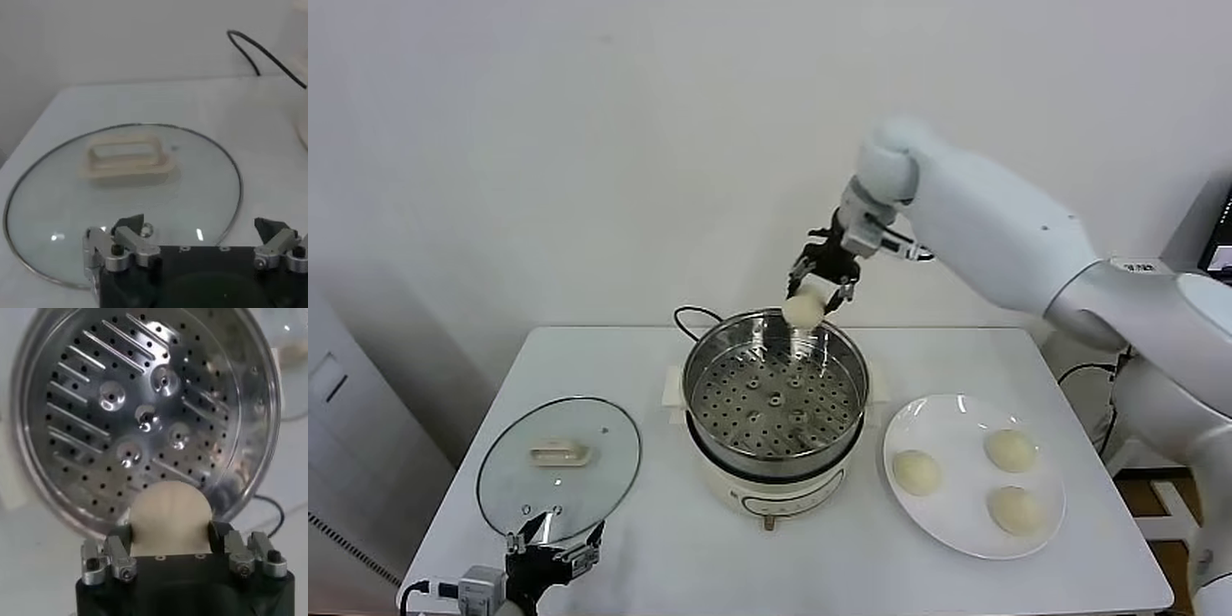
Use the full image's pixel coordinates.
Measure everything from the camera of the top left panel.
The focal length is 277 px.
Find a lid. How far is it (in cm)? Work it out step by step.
Pixel: (121, 197)
Edge pixels: (5, 237), (233, 161)
Apparent size = √((233 - 5)² + (237 - 161)²) = 240 px
True size ≈ 27.6 cm
Depth = focal length × true size / apparent size = 277 × 27.6 / 240 = 31.9 cm
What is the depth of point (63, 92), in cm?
58.0
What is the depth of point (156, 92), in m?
0.569
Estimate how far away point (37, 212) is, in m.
0.306
